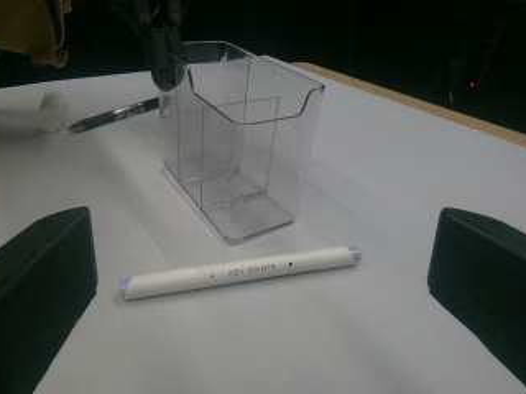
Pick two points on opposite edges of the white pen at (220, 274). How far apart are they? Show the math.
Actual size ≈ 14.4 cm
Edges: (121, 290), (358, 253)
Apparent size = √((358 - 121)² + (290 - 253)²) = 240 px
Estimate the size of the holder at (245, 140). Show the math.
Actual size ≈ 12.6 cm
Edges: (212, 224), (251, 54)
Apparent size = √((251 - 212)² + (224 - 54)²) = 174 px
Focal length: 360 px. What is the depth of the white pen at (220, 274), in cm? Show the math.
Distance from the camera = focal length × actual size / apparent size = 360 × 14.4 / 240 = 21.6 cm
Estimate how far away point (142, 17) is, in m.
0.242
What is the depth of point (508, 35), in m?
1.631
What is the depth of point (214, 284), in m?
0.206
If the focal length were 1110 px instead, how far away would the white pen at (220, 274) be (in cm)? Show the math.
Distance from the camera = focal length × actual size / apparent size = 1110 × 14.4 / 240 = 66.6 cm
